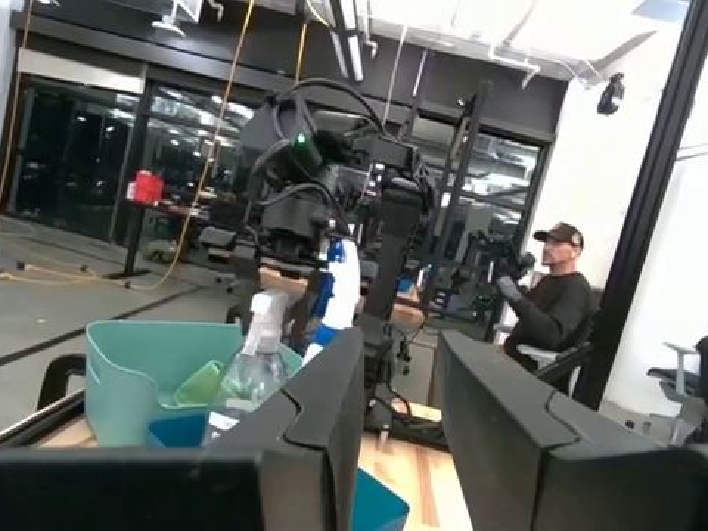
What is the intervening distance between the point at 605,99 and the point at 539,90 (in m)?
0.682

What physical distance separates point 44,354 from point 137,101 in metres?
3.409

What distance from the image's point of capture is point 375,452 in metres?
0.743

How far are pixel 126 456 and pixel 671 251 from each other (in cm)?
498.4

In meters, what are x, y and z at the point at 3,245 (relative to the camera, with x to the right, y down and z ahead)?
(-3.500, -0.197, 4.780)

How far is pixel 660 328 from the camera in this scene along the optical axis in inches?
162.74

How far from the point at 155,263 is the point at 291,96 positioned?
5.238 metres

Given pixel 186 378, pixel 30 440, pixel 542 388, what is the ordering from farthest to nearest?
pixel 186 378 → pixel 30 440 → pixel 542 388

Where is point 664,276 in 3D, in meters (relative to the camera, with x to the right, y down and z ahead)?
(2.748, 0.100, 4.153)

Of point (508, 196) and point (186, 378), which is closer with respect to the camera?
point (186, 378)

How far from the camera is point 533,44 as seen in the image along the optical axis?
15.063 ft

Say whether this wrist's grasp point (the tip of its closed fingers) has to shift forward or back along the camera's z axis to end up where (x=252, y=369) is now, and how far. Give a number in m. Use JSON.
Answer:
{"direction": "forward", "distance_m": 0.351}

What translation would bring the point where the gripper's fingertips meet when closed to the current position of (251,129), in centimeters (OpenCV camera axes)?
(-11.3, -15.5, 36.7)

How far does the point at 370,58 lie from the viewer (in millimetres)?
5081

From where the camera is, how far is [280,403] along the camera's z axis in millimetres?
70

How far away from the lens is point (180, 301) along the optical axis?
4415mm

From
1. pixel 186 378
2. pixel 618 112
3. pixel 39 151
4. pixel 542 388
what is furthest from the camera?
pixel 39 151

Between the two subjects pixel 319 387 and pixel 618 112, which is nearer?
pixel 319 387

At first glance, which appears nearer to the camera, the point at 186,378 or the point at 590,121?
the point at 186,378

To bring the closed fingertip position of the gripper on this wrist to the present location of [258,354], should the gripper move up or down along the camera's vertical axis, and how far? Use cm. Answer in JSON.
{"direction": "down", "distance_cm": 6.6}

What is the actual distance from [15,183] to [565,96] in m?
6.076

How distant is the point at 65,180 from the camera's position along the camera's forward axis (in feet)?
17.401

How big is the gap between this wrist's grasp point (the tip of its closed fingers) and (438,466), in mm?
709

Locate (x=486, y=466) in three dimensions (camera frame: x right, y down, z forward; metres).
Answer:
(0.021, 0.032, 0.075)

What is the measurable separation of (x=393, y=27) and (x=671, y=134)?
4681mm

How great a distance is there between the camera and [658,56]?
415.0 cm

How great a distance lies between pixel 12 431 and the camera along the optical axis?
53.6 centimetres
